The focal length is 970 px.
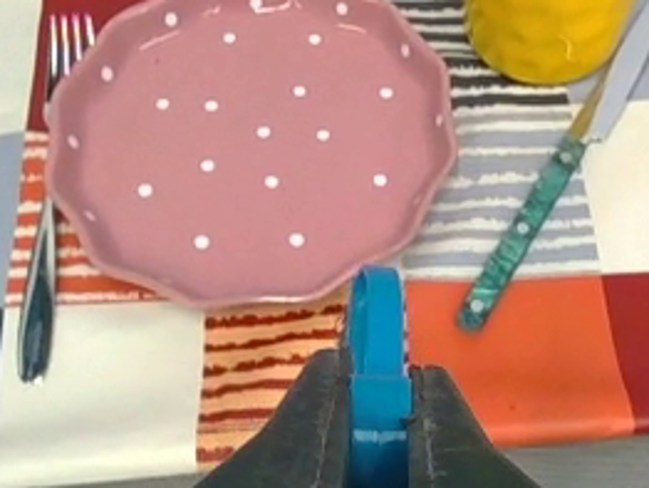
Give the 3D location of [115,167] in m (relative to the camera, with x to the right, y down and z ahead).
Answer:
(-0.100, -0.037, 0.475)

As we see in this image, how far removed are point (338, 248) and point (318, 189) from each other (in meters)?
0.034

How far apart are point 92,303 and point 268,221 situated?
0.088 m

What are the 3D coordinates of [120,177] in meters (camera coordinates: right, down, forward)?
(-0.097, -0.032, 0.473)

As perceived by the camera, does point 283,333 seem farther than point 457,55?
No

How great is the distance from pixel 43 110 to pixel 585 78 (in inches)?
10.90

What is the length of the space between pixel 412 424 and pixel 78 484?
328 mm

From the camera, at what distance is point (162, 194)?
1.530 feet

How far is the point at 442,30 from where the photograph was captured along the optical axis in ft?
1.677

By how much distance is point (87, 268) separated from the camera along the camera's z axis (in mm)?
459

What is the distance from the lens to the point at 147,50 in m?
0.507

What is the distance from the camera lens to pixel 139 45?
1.664ft

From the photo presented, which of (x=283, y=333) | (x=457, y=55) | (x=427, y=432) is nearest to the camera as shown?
(x=427, y=432)

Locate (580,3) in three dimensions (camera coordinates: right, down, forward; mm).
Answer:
(116, -109, 434)

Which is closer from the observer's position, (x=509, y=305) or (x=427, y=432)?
(x=427, y=432)

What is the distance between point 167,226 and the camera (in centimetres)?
45.8

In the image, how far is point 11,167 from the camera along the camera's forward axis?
1.605 feet

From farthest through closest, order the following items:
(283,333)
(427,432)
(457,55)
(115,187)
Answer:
(457,55) → (115,187) → (283,333) → (427,432)

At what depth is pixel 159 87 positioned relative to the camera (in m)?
0.497

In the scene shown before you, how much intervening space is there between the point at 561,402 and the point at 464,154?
13.4 centimetres

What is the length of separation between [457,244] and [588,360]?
8.1 cm

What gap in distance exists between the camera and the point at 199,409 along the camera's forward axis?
0.418m
